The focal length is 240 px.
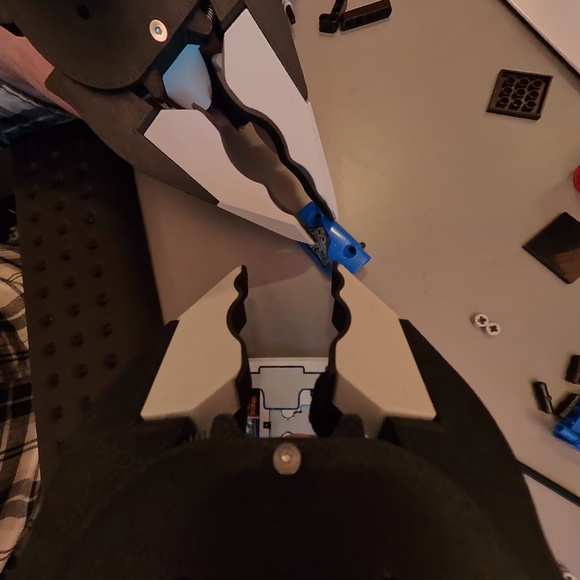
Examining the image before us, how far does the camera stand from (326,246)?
0.158m

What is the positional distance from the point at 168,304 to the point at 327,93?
0.677 feet

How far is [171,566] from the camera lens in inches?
1.46

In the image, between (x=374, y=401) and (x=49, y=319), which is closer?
(x=374, y=401)

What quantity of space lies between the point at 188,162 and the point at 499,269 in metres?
0.189

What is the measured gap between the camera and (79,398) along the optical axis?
160 mm

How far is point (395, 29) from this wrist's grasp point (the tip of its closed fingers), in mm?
211

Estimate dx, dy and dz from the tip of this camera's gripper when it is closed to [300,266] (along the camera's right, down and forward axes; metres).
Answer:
(0.007, -0.002, 0.021)

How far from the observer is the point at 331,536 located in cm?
4.0

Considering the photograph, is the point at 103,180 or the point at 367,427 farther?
the point at 103,180

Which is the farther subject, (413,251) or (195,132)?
(413,251)

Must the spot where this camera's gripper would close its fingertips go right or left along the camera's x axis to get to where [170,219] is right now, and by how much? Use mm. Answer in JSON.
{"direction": "left", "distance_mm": 97}

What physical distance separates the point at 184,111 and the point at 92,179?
135 mm

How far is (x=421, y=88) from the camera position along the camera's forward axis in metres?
0.180

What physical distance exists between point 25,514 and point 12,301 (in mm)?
161

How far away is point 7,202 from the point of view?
35.2 centimetres

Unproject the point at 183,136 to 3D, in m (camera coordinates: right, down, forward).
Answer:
(-0.048, -0.069, 0.109)

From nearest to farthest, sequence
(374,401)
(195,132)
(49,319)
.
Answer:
(374,401)
(195,132)
(49,319)

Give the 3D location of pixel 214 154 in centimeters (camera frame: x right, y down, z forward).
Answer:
(-3.6, -6.4, 11.5)

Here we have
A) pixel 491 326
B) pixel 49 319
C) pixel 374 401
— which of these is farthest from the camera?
pixel 49 319

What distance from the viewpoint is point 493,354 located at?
14.6 centimetres

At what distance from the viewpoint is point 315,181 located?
13.4 cm

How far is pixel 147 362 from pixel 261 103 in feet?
0.388

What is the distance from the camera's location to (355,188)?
6.93 inches

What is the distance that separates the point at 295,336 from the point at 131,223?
0.155 metres

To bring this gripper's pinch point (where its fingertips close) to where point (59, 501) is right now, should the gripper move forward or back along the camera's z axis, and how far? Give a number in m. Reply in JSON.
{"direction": "back", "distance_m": 0.106}

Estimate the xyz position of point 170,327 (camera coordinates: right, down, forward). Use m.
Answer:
(-0.043, 0.013, 0.087)
